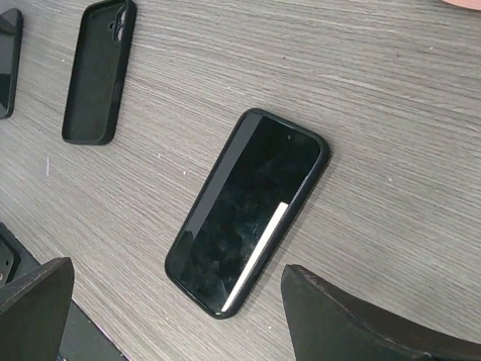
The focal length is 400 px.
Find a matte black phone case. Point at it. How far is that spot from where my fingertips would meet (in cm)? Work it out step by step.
Where the fingertips would meet: pixel (174, 272), depth ≈ 14.9 cm
Matte black phone case: pixel (303, 193), depth ≈ 26.5 cm
Ahead = object depth − fingertip depth = 26.5 − 14.9 = 11.6 cm
Right of the fingertips ≈ 8.4 cm
Down from the fingertips ≈ -3.8 cm
Total distance = √(ahead² + right² + down²) = √(11.6² + 8.4² + (-3.8)²) = 14.8 cm
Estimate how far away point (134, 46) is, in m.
0.389
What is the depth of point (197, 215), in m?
0.314
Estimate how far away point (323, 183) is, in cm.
26.6
